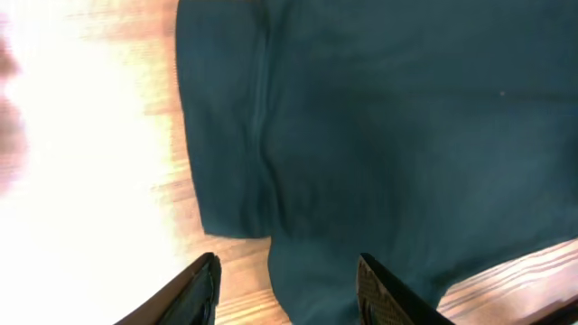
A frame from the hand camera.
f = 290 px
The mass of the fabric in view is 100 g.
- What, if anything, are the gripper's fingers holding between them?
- Nothing clearly visible.
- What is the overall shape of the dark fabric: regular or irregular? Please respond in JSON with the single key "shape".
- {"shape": "irregular"}
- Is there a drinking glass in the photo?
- No, there is no drinking glass in the photo.
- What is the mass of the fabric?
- 100 g
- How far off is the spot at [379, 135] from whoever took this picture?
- 28.0 centimeters
